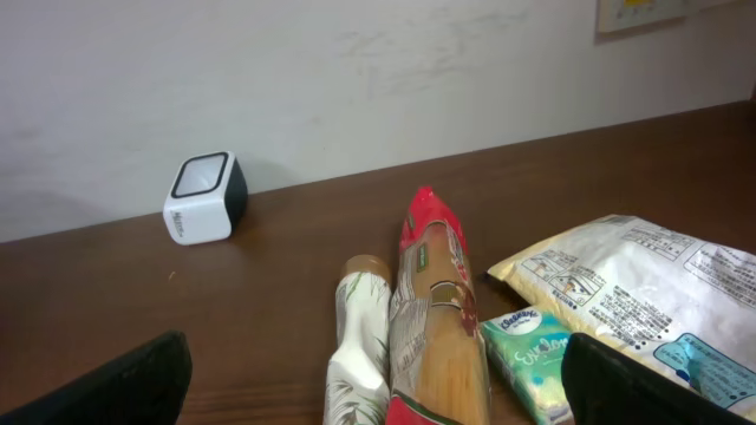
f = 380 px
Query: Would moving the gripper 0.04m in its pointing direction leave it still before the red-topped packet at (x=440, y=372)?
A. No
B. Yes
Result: B.
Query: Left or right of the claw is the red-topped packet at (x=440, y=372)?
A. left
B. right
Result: B.
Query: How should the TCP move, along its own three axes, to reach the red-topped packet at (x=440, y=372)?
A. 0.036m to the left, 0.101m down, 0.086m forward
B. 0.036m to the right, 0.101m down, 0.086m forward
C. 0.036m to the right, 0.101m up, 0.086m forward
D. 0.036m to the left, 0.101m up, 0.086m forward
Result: B.
